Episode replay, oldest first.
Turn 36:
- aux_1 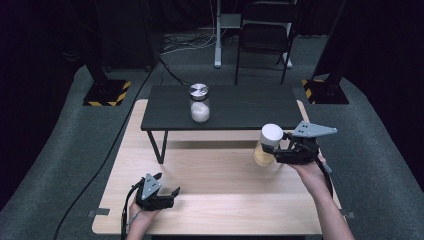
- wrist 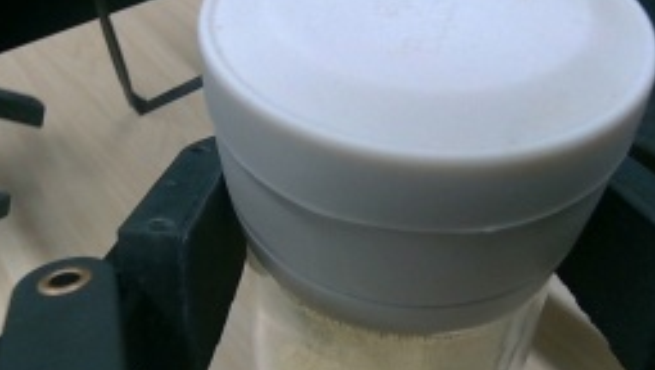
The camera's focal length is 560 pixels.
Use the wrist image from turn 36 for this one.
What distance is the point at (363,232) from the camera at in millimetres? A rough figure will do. 62 mm.
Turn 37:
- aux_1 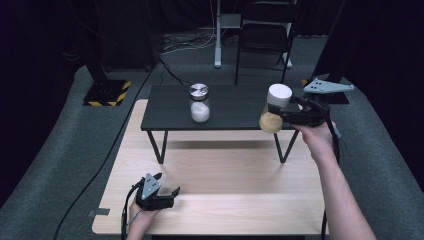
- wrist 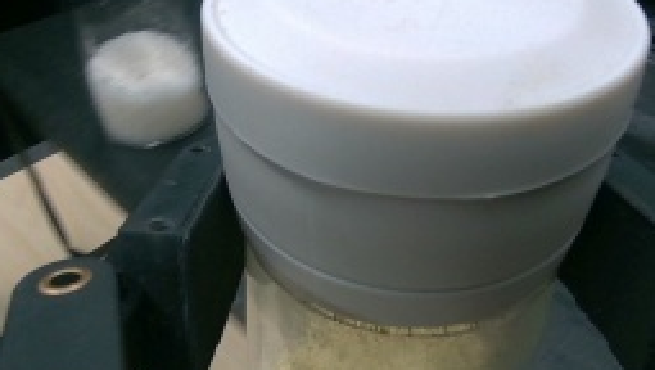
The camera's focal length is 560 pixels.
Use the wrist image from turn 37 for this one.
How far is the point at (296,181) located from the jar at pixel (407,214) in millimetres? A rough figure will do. 13 mm.
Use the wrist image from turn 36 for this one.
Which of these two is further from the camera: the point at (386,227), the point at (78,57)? The point at (78,57).
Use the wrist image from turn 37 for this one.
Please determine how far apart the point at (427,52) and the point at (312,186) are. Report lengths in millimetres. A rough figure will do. 19 mm.
